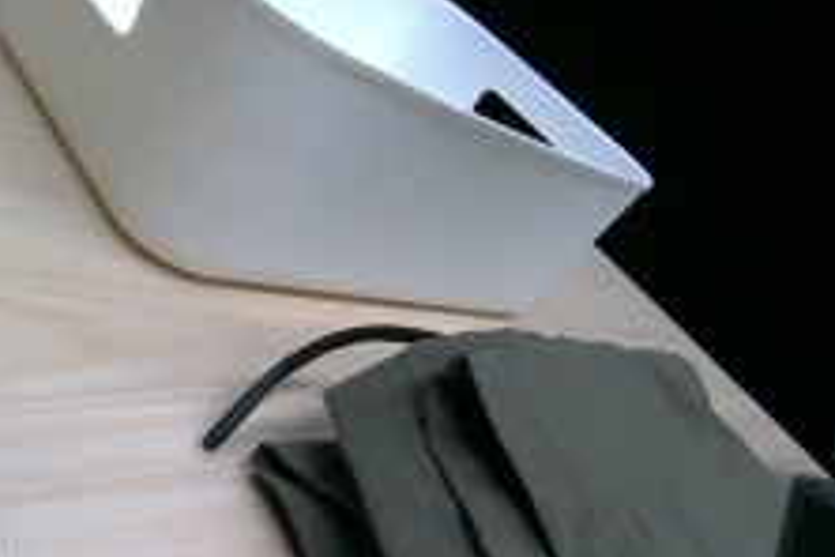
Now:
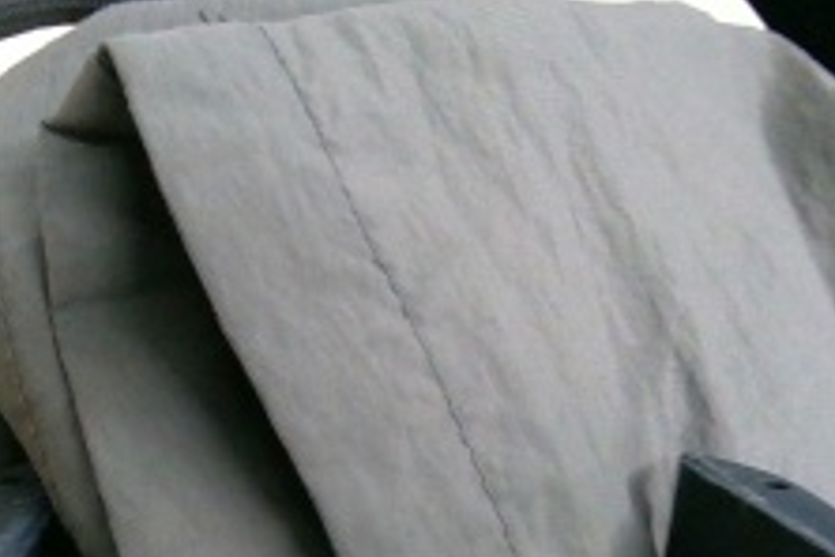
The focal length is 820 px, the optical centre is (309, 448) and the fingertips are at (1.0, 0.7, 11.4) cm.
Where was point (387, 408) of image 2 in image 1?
[547, 469]
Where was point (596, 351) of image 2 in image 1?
[612, 463]
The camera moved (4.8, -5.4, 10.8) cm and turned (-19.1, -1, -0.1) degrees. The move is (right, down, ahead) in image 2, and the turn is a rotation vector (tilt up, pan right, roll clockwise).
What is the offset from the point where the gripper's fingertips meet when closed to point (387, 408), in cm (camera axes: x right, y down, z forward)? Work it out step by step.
Match in image 1: (547, 469)
Lens distortion: small
With the camera's turn undone = (547, 469) rotated by (19.1, 1, 0.1) degrees = (575, 187)
Disparity in y = 187 - 408 = -221 px
Pixels from centre = 187 - 448 = -261 px
Depth = (focal length × move down - pixels from centre × move ahead) / disparity = (820 × (-5.4) - (-261) × 10.8) / (-221) = (-4428 - (-2818.8)) / (-221) = -1609.2 / (-221) = 7.3 cm
Right of the camera = (x - centre x) × depth / focal length = (387 - 309) × 7.3 / 820 = 0.7 cm
Down from the camera = (y - centre y) × depth / focal length = (408 - 448) × 7.3 / 820 = -0.4 cm
Offset = (right, down, depth) - fingertips = (0.7, -0.4, 7.3) - (1.0, 0.7, 11.4) = (-0.3, -1.1, -4.1) cm
Would the fingertips close on that exact spot? no
